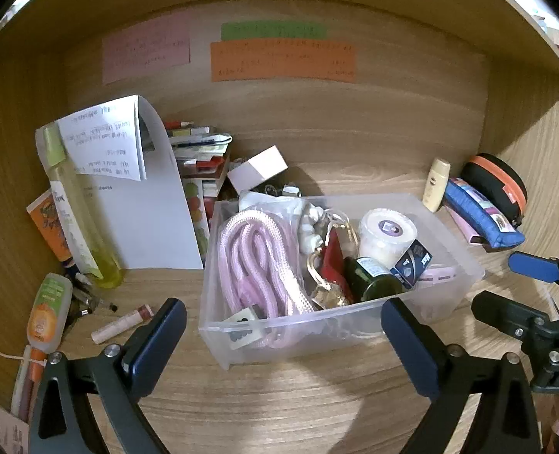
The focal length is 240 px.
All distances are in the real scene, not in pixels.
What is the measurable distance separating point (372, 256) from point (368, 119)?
227mm

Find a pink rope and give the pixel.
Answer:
(257,269)

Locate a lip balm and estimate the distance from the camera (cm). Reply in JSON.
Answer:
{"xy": [122, 323], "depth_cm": 19.7}

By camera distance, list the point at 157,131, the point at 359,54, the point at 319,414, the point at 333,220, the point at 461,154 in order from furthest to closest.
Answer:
1. the point at 461,154
2. the point at 359,54
3. the point at 333,220
4. the point at 157,131
5. the point at 319,414

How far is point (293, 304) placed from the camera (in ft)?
0.548

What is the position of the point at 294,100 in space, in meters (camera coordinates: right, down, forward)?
(0.020, -0.182, 0.306)

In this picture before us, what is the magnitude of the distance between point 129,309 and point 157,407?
12.5cm

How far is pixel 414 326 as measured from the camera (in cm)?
7.7

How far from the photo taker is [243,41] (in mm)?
248

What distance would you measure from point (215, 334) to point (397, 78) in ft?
1.343

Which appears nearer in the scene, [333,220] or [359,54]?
[333,220]

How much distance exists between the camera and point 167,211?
0.236m

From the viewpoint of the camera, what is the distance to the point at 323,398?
15.6 centimetres

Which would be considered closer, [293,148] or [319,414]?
[319,414]

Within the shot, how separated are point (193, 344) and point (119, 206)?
0.570ft

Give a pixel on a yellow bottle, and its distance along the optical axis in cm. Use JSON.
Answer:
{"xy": [79, 223], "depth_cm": 19.5}

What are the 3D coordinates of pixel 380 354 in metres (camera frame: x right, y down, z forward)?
(0.094, 0.119, 0.185)

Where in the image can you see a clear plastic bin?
(460,254)

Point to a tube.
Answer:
(48, 312)

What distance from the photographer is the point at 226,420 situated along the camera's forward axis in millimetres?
140

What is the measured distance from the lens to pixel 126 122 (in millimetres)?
139

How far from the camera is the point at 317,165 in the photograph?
0.367 meters

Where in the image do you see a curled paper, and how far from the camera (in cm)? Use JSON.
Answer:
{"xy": [145, 200], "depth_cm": 22.7}
